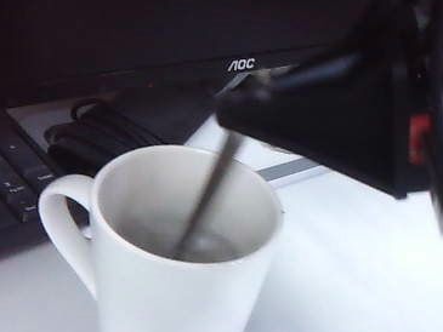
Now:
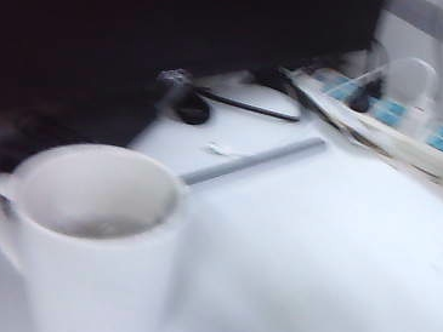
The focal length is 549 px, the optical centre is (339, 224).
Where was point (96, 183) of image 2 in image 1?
[177, 189]
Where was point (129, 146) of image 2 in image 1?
[191, 139]
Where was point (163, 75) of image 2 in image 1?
[234, 66]
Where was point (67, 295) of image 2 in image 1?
[149, 320]
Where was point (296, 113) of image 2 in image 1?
hidden
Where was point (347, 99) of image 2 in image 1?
hidden
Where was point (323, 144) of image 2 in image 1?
hidden
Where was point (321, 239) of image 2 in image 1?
[392, 250]
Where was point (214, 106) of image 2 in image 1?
hidden
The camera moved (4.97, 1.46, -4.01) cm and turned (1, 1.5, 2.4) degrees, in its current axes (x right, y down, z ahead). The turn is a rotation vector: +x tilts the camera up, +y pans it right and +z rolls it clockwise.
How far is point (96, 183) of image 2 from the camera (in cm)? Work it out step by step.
Match in image 1: (177, 189)
Lens distortion: small
With the camera's turn undone = (177, 189) rotated by (-1, -1.5, -2.4) degrees = (160, 206)
Parallax in x = 160 - 96 = 64 px
Pixels from centre = 160 - 339 = -179 px
Depth = (focal length * move right - pixels from centre * move ahead) / parallax = (549 * 4.97 - (-179) * (-4.01)) / 64 = (2728.53 - 717.79) / 64 = 2010.74 / 64 = 31.4 cm
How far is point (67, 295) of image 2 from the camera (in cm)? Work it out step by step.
Match in image 1: (149, 320)
Lens distortion: small
With the camera's turn undone = (149, 320) rotated by (-1, -1.5, -2.4) degrees = (137, 339)
Parallax in x = 137 - 67 = 70 px
Pixels from centre = 137 - 339 = -202 px
Depth = (focal length * move right - pixels from centre * move ahead) / parallax = (549 * 4.97 - (-202) * (-4.01)) / 70 = (2728.53 - 810.02) / 70 = 1918.51 / 70 = 27.4 cm
